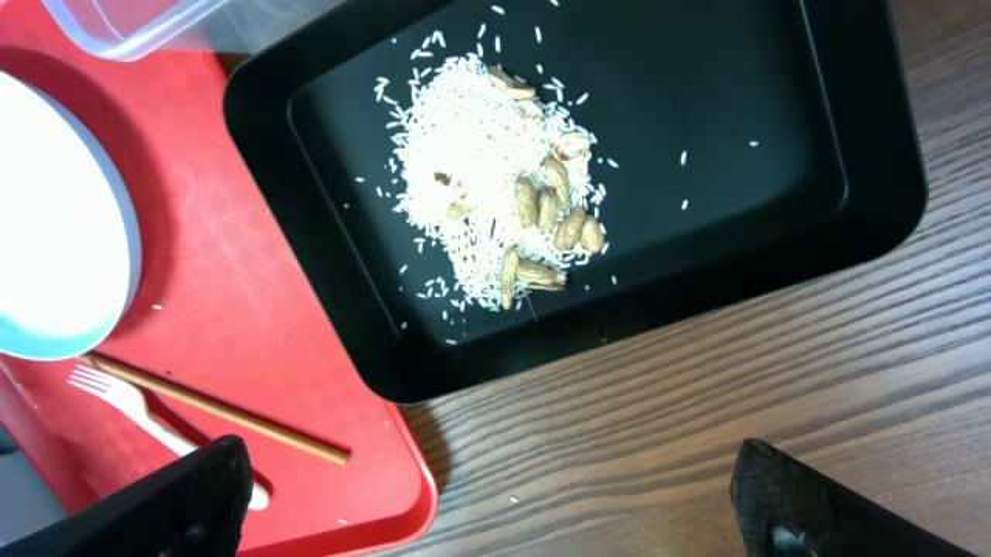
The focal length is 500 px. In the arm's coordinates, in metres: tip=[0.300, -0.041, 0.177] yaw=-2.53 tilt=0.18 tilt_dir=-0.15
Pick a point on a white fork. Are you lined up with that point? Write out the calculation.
White fork: pixel (121, 395)
Going straight down, the gripper lands at: (539, 242)
Error right in the picture ≈ -0.287 m
Error up in the picture ≈ -0.121 m
Picture right, in the arm's axes = (cos(yaw), sin(yaw)) = (cos(-2.53), sin(-2.53)) = (-0.819, -0.574)
Picture up, in the arm's axes = (-sin(yaw), cos(yaw)) = (0.574, -0.819)
Move = error right · picture right + error up · picture up = -0.287 · (-0.819, -0.574) + (-0.121) · (0.574, -0.819) = (0.166, 0.264) m
Goal = tip + move = (0.300, -0.041) + (0.166, 0.264) = (0.466, 0.223) m
Distance to move = √(0.166² + 0.264²) = 0.312 m
Lined up (within 0.02 m)? 0.312 ≥ 0.02, so no
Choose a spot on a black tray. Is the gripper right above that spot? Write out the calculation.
Black tray: pixel (709, 76)
Going straight down, the gripper lands at: (539, 242)
Error right in the picture ≈ 0.077 m
Error up in the picture ≈ 0.082 m
Picture right, in the arm's axes = (cos(yaw), sin(yaw)) = (cos(-2.53), sin(-2.53)) = (-0.819, -0.574)
Picture up, in the arm's axes = (-sin(yaw), cos(yaw)) = (0.574, -0.819)
Move = error right · picture right + error up · picture up = 0.077 · (-0.819, -0.574) + 0.082 · (0.574, -0.819) = (-0.016, -0.111) m
Goal = tip + move = (0.300, -0.041) + (-0.016, -0.111) = (0.284, -0.152) m
Distance to move = √((-0.016)² + (-0.111)²) = 0.112 m
Lined up (within 0.02 m)? 0.112 ≥ 0.02, so no
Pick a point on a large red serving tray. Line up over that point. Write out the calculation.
Large red serving tray: pixel (239, 338)
Going straight down, the gripper lands at: (539, 242)
Error right in the picture ≈ -0.191 m
Error up in the picture ≈ -0.072 m
Picture right, in the arm's axes = (cos(yaw), sin(yaw)) = (cos(-2.53), sin(-2.53)) = (-0.819, -0.574)
Picture up, in the arm's axes = (-sin(yaw), cos(yaw)) = (0.574, -0.819)
Move = error right · picture right + error up · picture up = -0.191 · (-0.819, -0.574) + (-0.072) · (0.574, -0.819) = (0.115, 0.169) m
Goal = tip + move = (0.300, -0.041) + (0.115, 0.169) = (0.415, 0.128) m
Distance to move = √(0.115² + 0.169²) = 0.204 m
Lined up already (within 0.02 m)? 0.204 ≥ 0.02, so no
